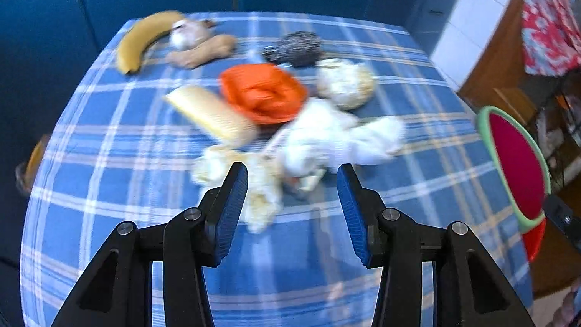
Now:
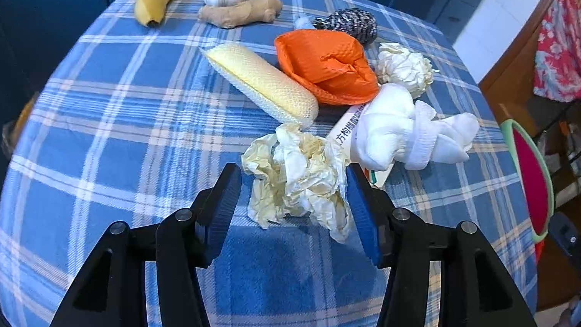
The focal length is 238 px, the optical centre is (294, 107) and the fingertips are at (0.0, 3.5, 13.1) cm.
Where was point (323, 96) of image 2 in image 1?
[259, 118]
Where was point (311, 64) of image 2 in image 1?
[244, 94]
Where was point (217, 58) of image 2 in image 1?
[175, 99]
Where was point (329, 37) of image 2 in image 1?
[253, 70]
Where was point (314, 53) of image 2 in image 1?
[243, 85]
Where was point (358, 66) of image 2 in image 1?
[281, 90]
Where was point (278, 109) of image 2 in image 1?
[215, 135]
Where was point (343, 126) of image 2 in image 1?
[274, 141]
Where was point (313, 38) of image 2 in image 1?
[242, 73]
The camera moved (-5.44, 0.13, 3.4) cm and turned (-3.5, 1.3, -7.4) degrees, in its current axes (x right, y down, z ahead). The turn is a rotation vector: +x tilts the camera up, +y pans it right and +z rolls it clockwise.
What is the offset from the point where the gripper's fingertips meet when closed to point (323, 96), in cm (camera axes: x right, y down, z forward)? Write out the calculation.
Same point in image 1: (259, 118)
Lens distortion: small
Corrected for the turn = (259, 118) rotated by (3.5, -1.3, 7.4) degrees = (253, 99)
Disparity in x = 253 − 323 = -70 px
Pixels from centre = 253 − 294 = -41 px
Depth = (focal length × move right − pixels from centre × move ahead) ÷ disparity = (238 × (-5.44) − (-41) × 3.4) ÷ (-70) = (-1294.72 − (-139.4)) ÷ (-70) = -1155.32 ÷ (-70) = 16.5 cm
Right of the camera = (x − centre x) × depth ÷ focal length = (323 − 294) × 16.5 ÷ 238 = 2.0 cm
Down from the camera = (y − centre y) × depth ÷ focal length = (96 − 107) × 16.5 ÷ 238 = -0.8 cm
From the fingertips = (right, down, depth) − fingertips = (2.0, -0.8, 16.5) − (0.0, 3.5, 13.1) = (2.0, -4.3, 3.4) cm
Between the fingers? no
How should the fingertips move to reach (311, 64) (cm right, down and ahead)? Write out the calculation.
Same point in image 1: (244, 94)
Lens distortion: small
Corrected for the turn = (244, 94) rotated by (3.5, -1.3, 7.4) degrees = (241, 73)
Disparity in x = 241 − 311 = -70 px
Pixels from centre = 241 − 294 = -53 px
Depth = (focal length × move right − pixels from centre × move ahead) ÷ disparity = (238 × (-5.44) − (-53) × 3.4) ÷ (-70) = (-1294.72 − (-180.2)) ÷ (-70) = -1114.52 ÷ (-70) = 15.9 cm
Right of the camera = (x − centre x) × depth ÷ focal length = (311 − 294) × 15.9 ÷ 238 = 1.1 cm
Down from the camera = (y − centre y) × depth ÷ focal length = (64 − 107) × 15.9 ÷ 238 = -2.9 cm
From the fingertips = (right, down, depth) − fingertips = (1.1, -2.9, 15.9) − (0.0, 3.5, 13.1) = (1.1, -6.4, 2.8) cm
Between the fingers? no
